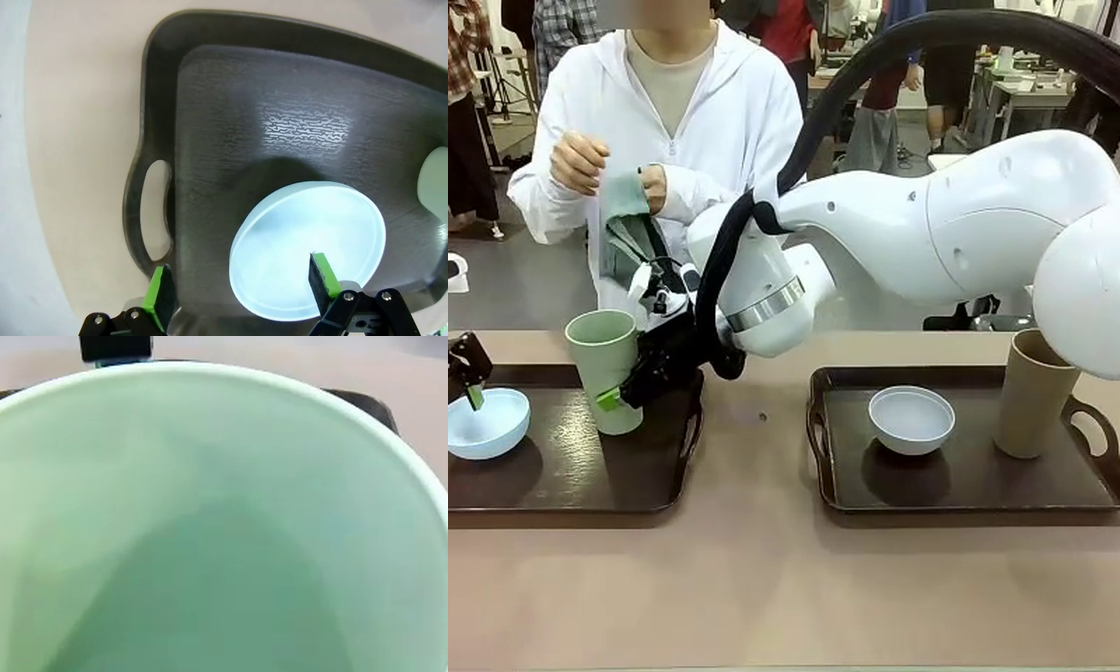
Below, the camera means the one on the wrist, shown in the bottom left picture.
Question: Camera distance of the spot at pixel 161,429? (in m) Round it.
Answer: 0.13 m

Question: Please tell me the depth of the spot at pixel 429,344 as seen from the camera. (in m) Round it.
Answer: 2.48 m

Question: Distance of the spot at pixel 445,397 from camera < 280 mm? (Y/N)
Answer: N

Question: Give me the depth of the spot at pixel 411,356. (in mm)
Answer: 470 mm

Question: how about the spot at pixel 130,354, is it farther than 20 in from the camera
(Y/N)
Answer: N

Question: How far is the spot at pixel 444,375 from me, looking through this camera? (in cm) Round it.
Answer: 45 cm

